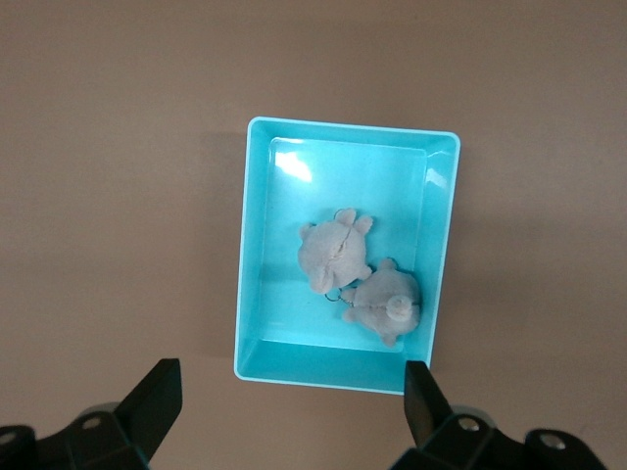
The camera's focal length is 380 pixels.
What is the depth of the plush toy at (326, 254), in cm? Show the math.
Physical size ≈ 9.1 cm
Edges: (300, 264), (363, 240)
Size in the image = √((363 - 300)² + (264 - 240)²) = 67 px
Depth = focal length · physical size / size in the image = 380 · 9.1 / 67 = 51.6 cm
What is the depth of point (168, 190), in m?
0.544
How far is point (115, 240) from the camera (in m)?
0.557
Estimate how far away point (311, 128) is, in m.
0.455
